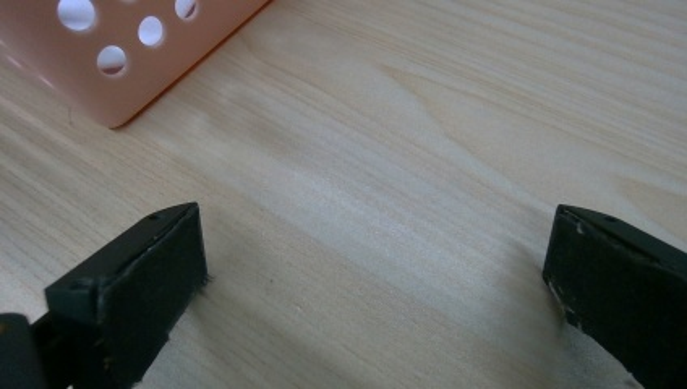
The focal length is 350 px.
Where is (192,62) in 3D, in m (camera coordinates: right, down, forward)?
(-0.058, -0.050, 0.134)

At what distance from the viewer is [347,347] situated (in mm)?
93

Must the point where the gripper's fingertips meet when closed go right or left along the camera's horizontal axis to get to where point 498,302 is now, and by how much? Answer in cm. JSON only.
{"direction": "right", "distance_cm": 3.4}

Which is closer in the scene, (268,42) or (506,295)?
(506,295)

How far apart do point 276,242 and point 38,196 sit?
80 millimetres

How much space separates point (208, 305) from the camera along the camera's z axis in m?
0.098

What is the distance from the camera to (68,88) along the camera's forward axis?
10.4 centimetres

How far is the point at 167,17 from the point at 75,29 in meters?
0.029

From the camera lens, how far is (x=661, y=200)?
0.366 ft

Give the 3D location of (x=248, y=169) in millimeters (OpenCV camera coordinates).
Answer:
(-31, -8, 117)

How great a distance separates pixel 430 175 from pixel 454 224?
1.8cm

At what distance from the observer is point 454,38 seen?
0.474ft

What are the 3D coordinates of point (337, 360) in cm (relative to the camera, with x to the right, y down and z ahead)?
(-0.1, 4.3, 9.2)

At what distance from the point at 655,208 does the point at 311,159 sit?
111 millimetres

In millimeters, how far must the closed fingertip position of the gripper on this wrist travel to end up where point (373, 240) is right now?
10

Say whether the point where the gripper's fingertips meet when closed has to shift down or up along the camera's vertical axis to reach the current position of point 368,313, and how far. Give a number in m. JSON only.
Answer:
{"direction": "down", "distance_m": 0.026}

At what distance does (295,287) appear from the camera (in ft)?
0.328

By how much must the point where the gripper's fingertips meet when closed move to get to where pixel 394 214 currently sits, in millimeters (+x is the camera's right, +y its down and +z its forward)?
(7, 0, -3)

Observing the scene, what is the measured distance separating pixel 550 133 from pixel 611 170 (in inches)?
0.89

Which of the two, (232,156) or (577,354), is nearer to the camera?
(577,354)

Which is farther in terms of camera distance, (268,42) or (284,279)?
(268,42)

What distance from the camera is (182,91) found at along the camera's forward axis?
0.435ft

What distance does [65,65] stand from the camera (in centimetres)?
9.8

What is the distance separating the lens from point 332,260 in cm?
10.3

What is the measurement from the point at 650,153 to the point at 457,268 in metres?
0.082
